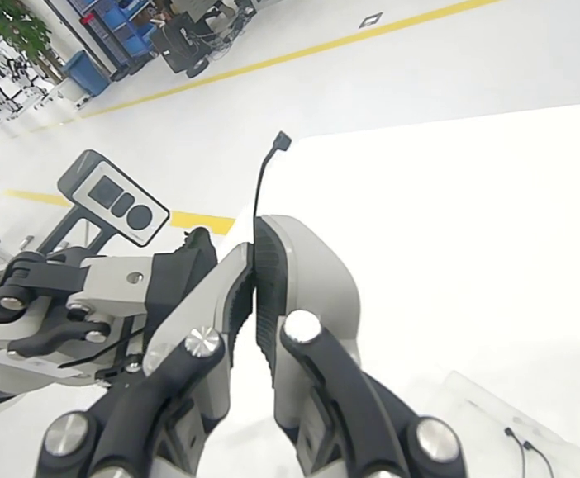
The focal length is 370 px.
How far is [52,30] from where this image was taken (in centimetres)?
428.2

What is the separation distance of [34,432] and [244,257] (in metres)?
1.867

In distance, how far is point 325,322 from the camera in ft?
0.321

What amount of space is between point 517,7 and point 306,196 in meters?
1.883

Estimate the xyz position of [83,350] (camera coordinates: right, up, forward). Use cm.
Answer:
(-9.6, -5.2, 16.0)

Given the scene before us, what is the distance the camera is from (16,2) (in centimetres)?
405.6

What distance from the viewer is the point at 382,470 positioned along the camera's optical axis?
0.204ft

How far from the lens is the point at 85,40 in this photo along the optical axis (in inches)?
169.70

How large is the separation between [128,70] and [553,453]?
5.425 metres

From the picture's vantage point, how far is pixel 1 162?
452.3cm

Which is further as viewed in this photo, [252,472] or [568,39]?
[568,39]

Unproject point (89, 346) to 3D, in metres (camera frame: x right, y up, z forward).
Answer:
(-0.093, -0.050, 0.160)

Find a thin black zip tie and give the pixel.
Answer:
(259,187)

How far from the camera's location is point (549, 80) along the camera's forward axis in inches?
55.52

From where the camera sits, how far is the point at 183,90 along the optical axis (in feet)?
10.980

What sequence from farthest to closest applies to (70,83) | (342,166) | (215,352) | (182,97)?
(70,83) > (182,97) > (342,166) > (215,352)

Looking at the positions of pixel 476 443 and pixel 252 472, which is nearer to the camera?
pixel 476 443

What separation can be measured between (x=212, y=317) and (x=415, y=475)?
0.054 metres
